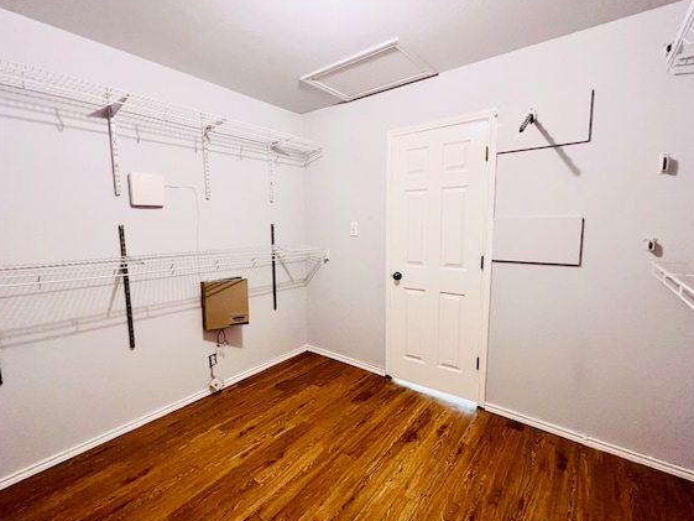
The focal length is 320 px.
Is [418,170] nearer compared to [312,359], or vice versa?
[418,170]

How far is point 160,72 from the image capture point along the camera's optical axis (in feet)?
7.09

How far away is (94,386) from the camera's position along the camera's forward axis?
6.35 feet

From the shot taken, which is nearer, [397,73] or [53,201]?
[53,201]

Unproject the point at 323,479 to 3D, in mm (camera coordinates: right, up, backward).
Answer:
(-130, -1189, -1737)

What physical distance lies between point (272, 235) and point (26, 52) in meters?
1.87

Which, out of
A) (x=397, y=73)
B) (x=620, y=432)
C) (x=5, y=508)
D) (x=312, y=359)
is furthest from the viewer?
(x=312, y=359)

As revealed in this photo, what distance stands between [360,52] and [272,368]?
2.67 metres

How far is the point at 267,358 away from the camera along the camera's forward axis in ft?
9.96

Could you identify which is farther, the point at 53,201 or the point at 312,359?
the point at 312,359

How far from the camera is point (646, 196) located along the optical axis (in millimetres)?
1747

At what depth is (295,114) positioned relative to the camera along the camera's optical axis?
3.14 meters

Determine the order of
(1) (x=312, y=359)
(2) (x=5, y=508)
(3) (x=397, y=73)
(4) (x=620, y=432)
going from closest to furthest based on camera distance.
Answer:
1. (2) (x=5, y=508)
2. (4) (x=620, y=432)
3. (3) (x=397, y=73)
4. (1) (x=312, y=359)

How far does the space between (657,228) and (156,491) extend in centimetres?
297

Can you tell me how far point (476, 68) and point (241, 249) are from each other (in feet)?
7.30

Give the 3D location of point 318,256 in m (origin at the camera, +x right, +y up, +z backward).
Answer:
(-0.29, 0.04, -3.24)

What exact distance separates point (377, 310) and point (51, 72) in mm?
2629

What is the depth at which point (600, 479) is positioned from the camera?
1739 millimetres

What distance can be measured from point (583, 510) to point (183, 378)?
8.29 ft

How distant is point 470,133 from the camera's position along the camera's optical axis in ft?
7.42

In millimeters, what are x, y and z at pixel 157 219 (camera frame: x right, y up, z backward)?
(-1308, 282, -2173)

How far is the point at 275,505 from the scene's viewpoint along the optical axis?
5.17 feet

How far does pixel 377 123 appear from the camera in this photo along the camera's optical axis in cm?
269
